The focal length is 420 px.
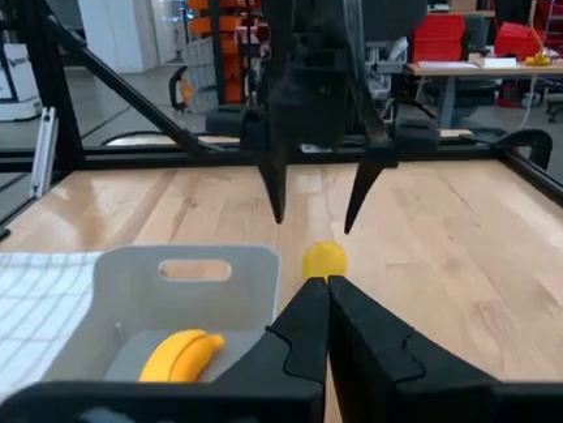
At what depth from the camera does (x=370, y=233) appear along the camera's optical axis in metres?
0.50

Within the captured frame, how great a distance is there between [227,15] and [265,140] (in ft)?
8.81

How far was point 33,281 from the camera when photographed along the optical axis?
404mm

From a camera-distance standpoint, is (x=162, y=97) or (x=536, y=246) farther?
(x=162, y=97)

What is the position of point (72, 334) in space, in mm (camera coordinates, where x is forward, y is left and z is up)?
(264, 132, -78)

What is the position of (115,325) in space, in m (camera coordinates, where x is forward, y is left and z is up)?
(0.322, 0.128, -0.088)

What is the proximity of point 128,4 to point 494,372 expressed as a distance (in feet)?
17.57

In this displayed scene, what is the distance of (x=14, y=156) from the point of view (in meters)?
0.73

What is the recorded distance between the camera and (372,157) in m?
0.32

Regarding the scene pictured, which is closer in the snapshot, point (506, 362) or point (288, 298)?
point (506, 362)

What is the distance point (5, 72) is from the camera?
3656 mm

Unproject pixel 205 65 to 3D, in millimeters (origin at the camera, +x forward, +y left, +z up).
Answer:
(2848, 510, 970)

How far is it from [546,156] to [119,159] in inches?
28.20

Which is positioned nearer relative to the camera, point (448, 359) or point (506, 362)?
point (448, 359)

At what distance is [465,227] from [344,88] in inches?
12.28

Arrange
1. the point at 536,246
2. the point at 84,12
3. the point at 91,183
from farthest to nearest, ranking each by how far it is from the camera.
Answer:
the point at 84,12 → the point at 91,183 → the point at 536,246

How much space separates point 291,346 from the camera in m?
0.07

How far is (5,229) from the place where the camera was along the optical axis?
0.52m

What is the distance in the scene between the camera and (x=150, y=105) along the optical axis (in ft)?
2.24

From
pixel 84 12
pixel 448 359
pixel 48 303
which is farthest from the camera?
pixel 84 12

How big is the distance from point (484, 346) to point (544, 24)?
13.116 ft

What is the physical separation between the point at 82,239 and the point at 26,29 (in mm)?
349

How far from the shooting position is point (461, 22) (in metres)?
2.29
